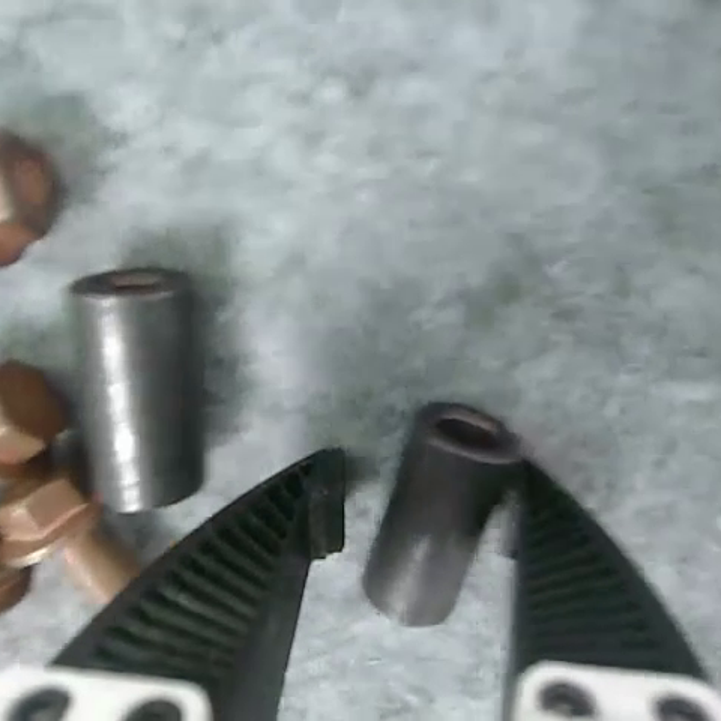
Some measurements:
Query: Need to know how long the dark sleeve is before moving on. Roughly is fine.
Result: It measures roughly 4 cm.
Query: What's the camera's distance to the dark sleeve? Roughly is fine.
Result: I'd estimate 11 cm.
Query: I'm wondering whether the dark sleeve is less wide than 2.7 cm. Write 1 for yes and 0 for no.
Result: 1
